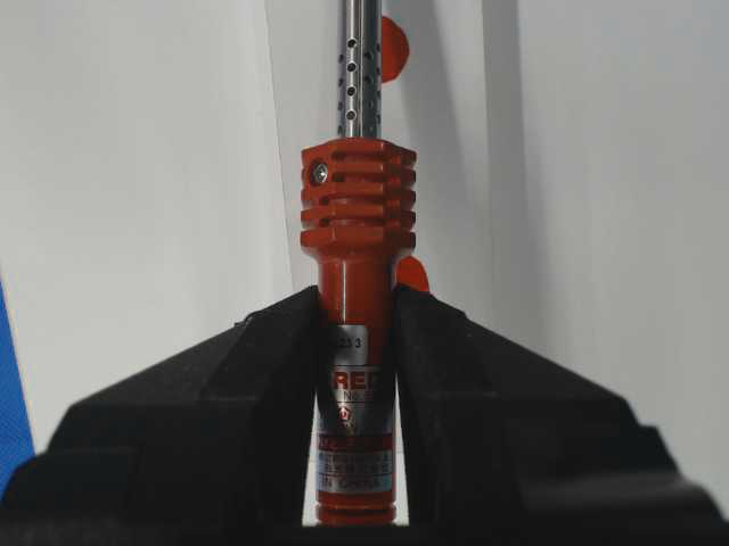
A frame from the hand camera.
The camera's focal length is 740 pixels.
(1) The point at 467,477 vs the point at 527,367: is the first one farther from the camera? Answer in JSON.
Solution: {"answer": false}
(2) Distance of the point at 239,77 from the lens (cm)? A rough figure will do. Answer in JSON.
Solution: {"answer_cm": 20}
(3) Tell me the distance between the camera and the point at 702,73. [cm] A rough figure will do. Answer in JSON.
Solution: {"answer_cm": 20}
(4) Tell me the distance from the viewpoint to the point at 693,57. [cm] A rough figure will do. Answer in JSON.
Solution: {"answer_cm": 20}
